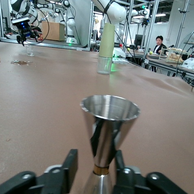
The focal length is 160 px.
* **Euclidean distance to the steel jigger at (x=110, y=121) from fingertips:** 0.08 meters
